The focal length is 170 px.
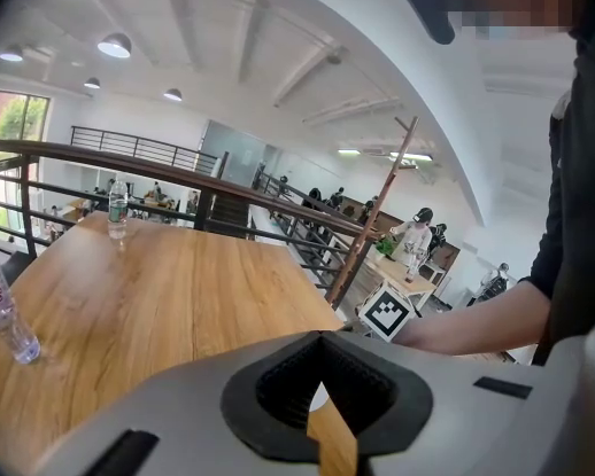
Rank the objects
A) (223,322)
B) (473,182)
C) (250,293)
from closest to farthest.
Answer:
(223,322) < (250,293) < (473,182)

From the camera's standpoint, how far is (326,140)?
5.81 m

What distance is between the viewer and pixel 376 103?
2.79 meters

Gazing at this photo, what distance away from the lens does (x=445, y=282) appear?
306.2 cm

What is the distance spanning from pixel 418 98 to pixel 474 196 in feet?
6.29

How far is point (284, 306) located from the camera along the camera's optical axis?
557 millimetres

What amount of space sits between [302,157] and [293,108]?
170.8 centimetres

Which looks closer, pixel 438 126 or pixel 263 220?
pixel 438 126

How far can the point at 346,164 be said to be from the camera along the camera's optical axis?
5933mm

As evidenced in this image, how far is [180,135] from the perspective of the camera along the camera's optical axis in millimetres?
4455

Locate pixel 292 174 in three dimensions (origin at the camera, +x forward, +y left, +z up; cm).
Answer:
(623.2, 22.0, 232.0)

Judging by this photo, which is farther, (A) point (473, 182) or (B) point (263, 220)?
(B) point (263, 220)

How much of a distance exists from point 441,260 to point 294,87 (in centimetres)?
580.4

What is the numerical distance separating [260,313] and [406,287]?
1.24 metres

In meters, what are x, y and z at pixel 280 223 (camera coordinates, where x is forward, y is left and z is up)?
(3.621, 0.348, 0.311)

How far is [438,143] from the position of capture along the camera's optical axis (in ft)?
4.22

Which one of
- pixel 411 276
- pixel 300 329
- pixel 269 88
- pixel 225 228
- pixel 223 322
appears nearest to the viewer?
pixel 223 322

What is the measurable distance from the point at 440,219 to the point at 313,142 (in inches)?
189.36

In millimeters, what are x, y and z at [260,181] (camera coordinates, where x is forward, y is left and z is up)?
(6147, 1362, 2020)

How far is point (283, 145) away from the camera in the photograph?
18.509 ft

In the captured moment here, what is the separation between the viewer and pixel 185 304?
1.378ft

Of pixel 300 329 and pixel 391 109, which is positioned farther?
pixel 391 109

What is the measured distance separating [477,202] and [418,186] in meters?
2.43
